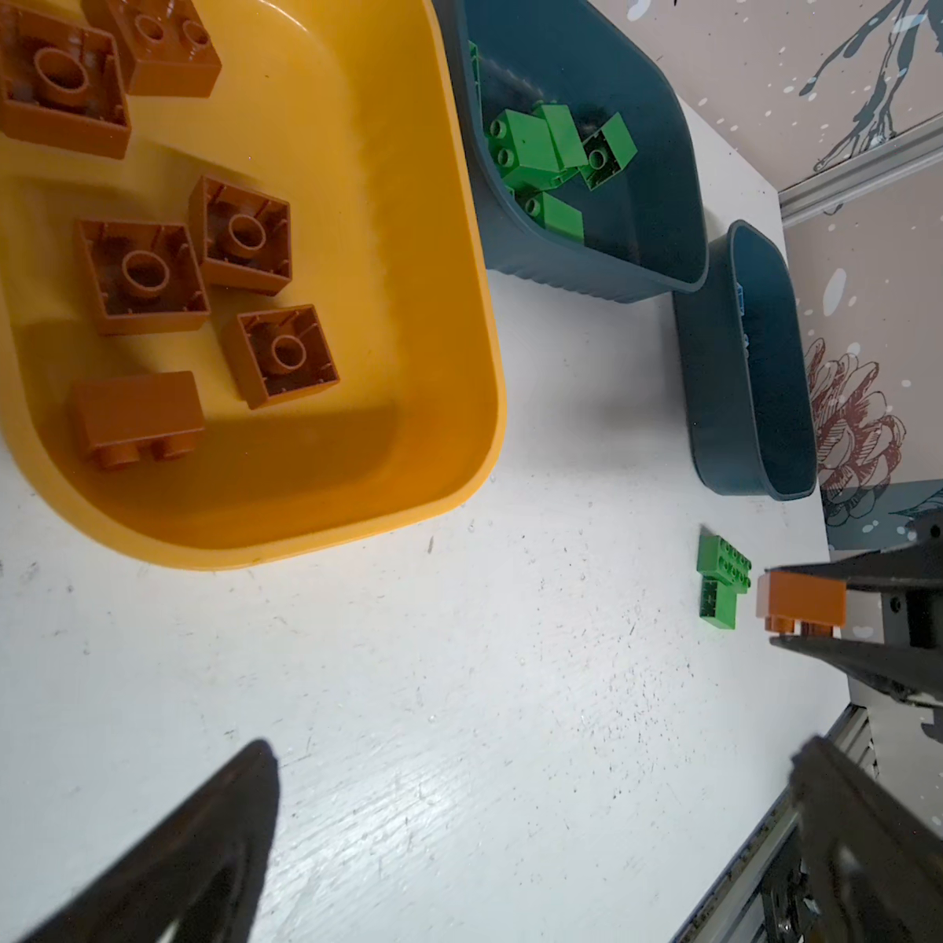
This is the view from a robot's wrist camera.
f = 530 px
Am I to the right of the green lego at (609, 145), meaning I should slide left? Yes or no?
No
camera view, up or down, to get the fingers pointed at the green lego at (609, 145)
Up
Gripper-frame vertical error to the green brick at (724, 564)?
20.3 cm down
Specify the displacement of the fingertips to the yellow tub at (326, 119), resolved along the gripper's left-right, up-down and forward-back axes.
9.9 cm left, 11.1 cm up, 24.4 cm forward
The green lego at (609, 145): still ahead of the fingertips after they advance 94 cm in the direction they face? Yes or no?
No
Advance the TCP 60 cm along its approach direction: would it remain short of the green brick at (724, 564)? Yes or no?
No
